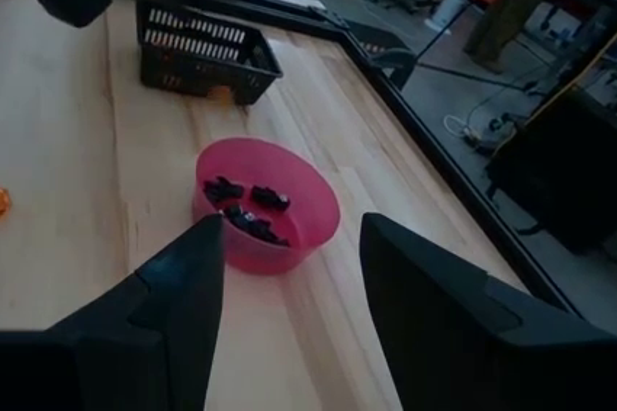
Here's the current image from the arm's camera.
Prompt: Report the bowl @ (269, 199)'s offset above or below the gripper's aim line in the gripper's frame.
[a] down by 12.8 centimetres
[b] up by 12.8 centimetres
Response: a

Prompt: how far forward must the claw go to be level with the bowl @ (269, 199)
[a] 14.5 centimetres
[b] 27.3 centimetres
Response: b

